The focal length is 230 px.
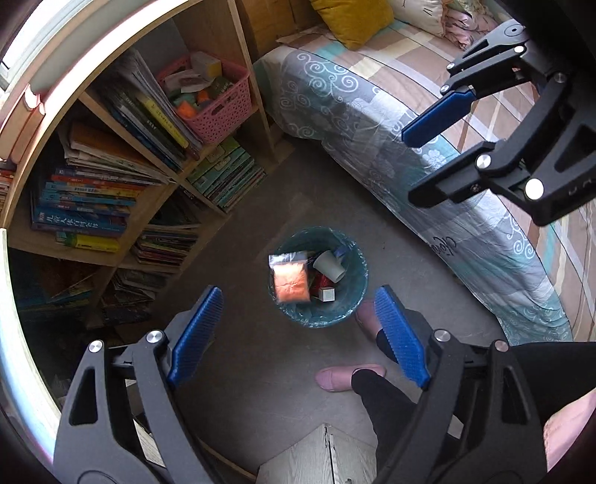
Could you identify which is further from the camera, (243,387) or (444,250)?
(243,387)

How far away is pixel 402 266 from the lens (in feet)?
2.570

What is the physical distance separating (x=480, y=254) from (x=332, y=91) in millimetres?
564

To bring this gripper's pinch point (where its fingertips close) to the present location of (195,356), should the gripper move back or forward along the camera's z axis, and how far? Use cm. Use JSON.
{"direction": "back", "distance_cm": 5.4}

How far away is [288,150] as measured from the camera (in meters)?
0.888

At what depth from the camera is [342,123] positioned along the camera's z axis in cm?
52.4

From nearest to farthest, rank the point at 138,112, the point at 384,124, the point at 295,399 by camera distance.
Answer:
the point at 138,112 → the point at 384,124 → the point at 295,399

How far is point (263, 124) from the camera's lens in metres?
0.614

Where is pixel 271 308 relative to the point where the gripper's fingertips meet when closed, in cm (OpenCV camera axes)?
(-9.6, 22.9, 64.7)

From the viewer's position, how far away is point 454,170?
84mm

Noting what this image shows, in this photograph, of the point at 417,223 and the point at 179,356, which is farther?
the point at 417,223

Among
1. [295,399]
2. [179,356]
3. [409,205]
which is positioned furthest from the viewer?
[295,399]

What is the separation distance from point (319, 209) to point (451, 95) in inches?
29.66

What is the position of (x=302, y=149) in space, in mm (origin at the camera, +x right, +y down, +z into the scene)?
(15, -347, 899)

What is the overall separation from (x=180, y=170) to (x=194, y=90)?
0.651 feet

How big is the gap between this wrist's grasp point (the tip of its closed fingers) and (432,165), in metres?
0.440

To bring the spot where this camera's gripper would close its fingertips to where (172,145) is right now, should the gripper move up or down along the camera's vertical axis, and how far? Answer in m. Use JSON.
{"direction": "up", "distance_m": 0.230}

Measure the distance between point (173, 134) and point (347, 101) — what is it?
38.2cm

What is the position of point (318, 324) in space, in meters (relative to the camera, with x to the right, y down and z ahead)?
(0.045, 0.212, 0.506)

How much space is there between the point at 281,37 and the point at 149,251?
0.756 m

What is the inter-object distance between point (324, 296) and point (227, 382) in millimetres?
515

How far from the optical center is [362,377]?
23.52 inches

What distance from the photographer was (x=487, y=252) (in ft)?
1.444

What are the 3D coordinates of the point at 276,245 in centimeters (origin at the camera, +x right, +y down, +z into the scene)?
(-8.2, 4.4, 82.7)

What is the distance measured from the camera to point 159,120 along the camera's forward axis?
331mm

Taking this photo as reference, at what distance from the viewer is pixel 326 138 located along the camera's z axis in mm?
637

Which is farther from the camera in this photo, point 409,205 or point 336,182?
point 336,182
